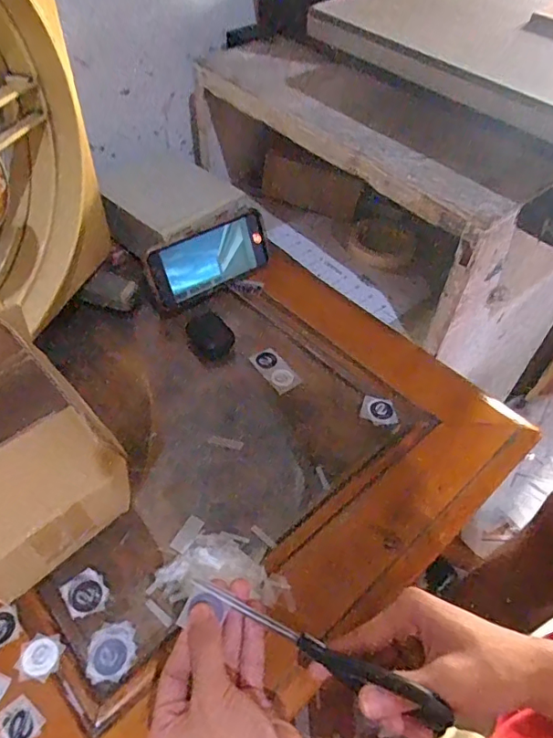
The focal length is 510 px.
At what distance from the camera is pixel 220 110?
75.0 cm

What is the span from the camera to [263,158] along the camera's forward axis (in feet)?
2.568

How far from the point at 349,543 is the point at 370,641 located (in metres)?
0.108

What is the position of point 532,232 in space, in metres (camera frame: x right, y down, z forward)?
(0.260, -0.138, 0.516)

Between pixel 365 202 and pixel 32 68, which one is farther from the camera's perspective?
pixel 365 202

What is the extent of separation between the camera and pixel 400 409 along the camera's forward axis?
559 millimetres

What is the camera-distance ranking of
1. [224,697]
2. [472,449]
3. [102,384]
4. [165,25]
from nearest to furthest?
[224,697]
[472,449]
[102,384]
[165,25]

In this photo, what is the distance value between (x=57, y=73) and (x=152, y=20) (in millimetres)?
316

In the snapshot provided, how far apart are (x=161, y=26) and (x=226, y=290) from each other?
15.76 inches

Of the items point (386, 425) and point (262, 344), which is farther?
point (262, 344)

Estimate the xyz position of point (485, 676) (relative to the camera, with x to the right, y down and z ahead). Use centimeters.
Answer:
(13.6, 19.9, 32.9)

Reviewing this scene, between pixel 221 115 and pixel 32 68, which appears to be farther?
pixel 221 115

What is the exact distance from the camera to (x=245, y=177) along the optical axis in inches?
32.79

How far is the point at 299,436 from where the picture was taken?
21.30 inches

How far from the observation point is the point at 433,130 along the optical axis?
529 mm

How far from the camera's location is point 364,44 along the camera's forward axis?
1.695 feet

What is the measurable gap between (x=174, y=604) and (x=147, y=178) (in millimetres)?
651

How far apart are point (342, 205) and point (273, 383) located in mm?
336

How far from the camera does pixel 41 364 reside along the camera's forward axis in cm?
40.8

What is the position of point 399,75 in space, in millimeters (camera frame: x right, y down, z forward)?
(124, -297, 514)

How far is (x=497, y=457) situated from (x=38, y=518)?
1.420ft

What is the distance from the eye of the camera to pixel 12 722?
1.191ft

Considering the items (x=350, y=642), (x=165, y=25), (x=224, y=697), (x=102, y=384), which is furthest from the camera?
(x=165, y=25)
